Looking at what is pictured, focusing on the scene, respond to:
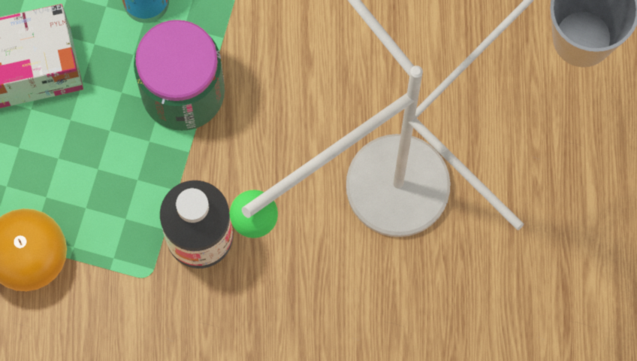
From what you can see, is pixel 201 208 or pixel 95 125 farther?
pixel 95 125

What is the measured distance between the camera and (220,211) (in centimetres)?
209.1

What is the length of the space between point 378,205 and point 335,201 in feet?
0.152

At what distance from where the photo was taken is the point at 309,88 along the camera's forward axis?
2.233 metres

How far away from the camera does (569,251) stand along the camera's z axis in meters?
2.194

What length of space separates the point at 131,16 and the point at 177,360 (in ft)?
1.173

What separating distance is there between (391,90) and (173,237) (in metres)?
0.294

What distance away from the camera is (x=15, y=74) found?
2.155 meters

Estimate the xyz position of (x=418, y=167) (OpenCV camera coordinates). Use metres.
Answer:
(0.101, -0.013, 2.199)

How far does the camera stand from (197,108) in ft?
7.059

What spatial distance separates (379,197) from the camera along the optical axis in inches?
86.30

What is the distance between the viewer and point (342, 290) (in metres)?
2.184

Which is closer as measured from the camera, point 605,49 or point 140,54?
point 605,49

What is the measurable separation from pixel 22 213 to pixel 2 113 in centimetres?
13.9

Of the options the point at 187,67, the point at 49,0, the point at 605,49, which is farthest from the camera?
the point at 49,0

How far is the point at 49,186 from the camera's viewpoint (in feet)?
7.240

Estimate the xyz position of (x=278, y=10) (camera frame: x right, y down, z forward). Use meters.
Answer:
(-0.041, -0.175, 2.253)
